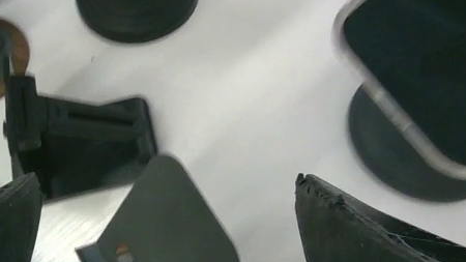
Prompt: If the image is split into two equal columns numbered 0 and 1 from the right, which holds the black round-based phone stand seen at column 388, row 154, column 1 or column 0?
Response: column 0

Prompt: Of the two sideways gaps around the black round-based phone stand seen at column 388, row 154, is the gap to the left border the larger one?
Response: yes

